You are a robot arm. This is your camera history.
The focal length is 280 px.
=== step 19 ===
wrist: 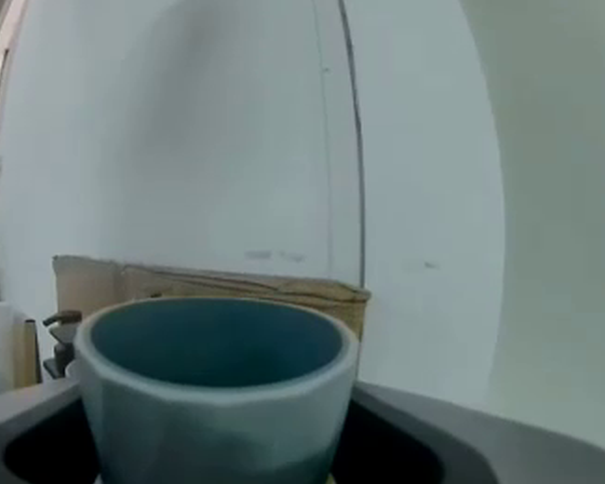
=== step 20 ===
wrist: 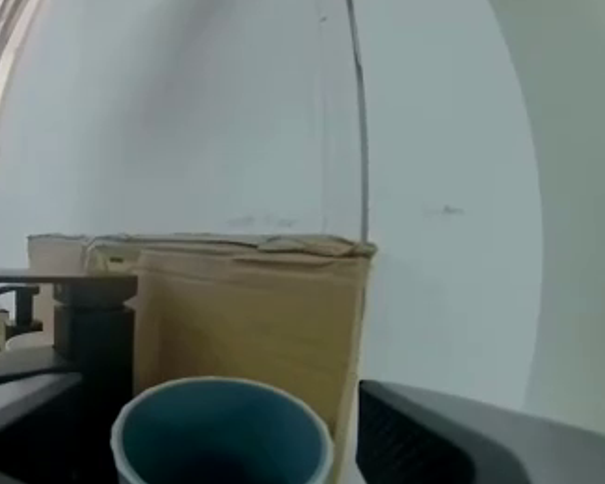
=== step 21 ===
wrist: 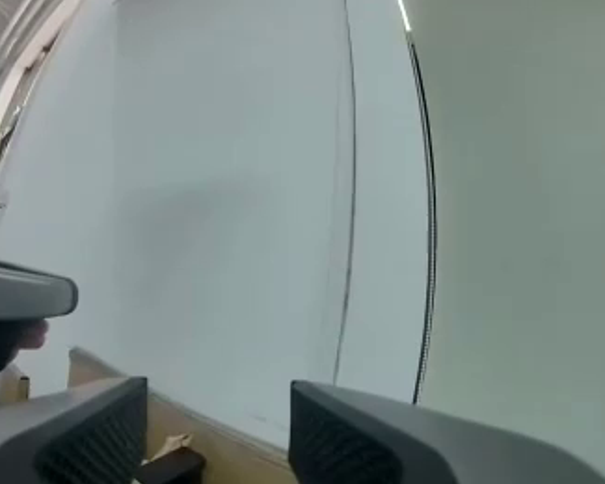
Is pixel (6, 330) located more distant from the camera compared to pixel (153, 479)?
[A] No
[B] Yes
[A] No
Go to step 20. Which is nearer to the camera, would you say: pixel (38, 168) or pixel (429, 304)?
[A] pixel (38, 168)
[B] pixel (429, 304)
[B] pixel (429, 304)
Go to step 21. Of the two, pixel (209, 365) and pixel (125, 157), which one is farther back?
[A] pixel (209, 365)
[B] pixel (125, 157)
[B] pixel (125, 157)
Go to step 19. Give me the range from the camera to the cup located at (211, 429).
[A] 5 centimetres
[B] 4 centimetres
[A] 5 centimetres
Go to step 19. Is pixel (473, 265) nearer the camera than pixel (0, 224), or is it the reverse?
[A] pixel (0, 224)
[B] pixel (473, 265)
[B] pixel (473, 265)
